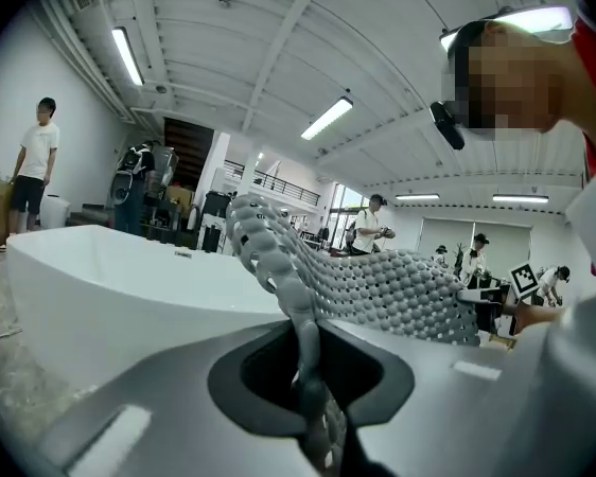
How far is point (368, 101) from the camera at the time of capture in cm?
219.8

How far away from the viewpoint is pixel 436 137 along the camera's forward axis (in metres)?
2.334

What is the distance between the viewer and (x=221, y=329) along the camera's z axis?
440 mm

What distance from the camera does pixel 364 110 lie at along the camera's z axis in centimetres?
247.6

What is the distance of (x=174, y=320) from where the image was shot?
0.381 m
